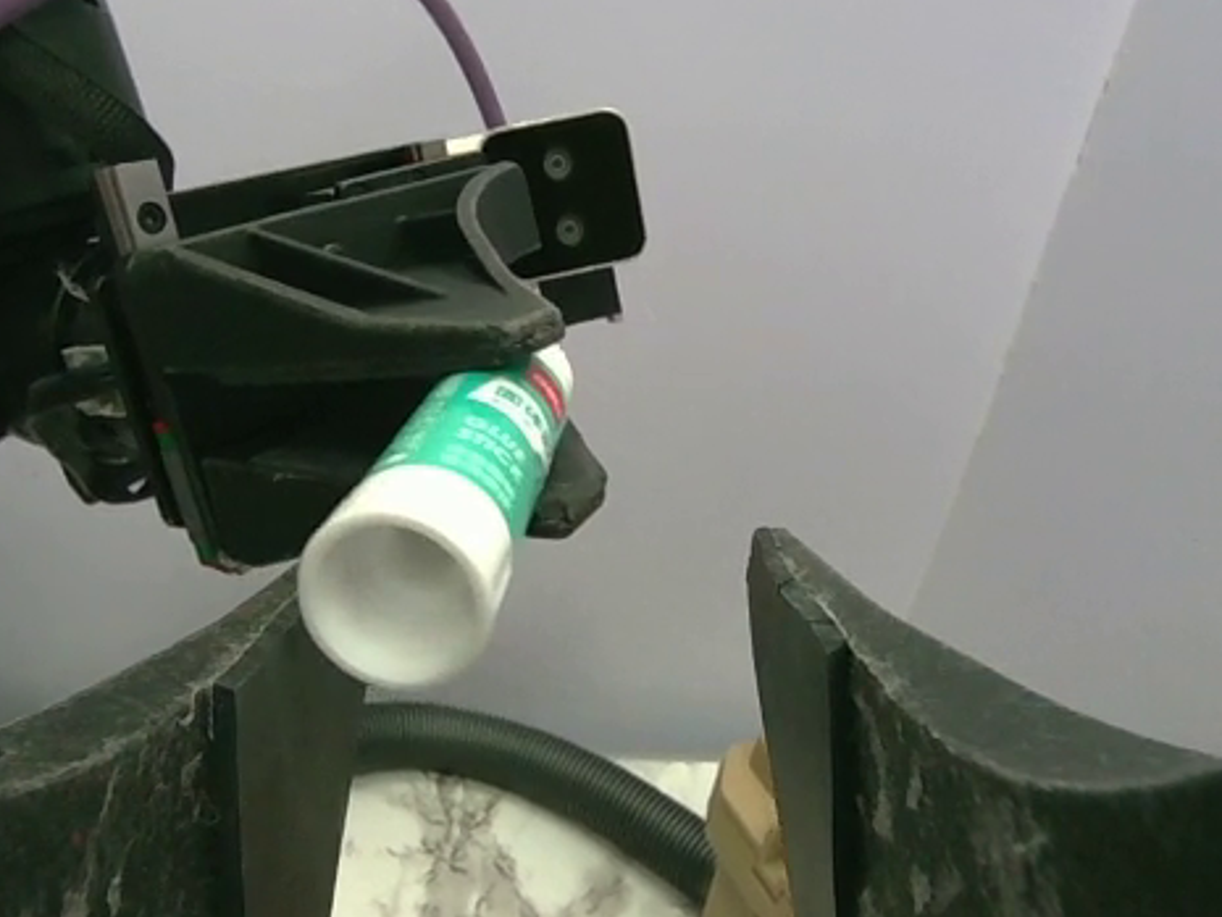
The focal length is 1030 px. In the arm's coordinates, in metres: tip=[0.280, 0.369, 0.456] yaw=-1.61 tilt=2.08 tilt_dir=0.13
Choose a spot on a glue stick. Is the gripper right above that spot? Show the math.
Glue stick: pixel (403, 576)
Spot straight below the gripper: (561, 555)
Error right in the image ≈ -0.018 m
Error up in the image ≈ -0.043 m
Image right, in the arm's axes = (cos(yaw), sin(yaw)) = (cos(-1.61), sin(-1.61)) = (-0.039, -0.999)
Image up, in the arm's axes = (-sin(yaw), cos(yaw)) = (0.999, -0.039)
Move = error right × image right + error up × image up = -0.018 × (-0.039, -0.999) + (-0.043) × (0.999, -0.039) = (-0.042, 0.020) m
New position = tip + move = (0.280, 0.369) + (-0.042, 0.020) = (0.238, 0.389) m
Length of the move = √((-0.042)² + 0.020²) = 0.047 m
Lined up (within 0.02 m)? 0.047 ≥ 0.02, so no
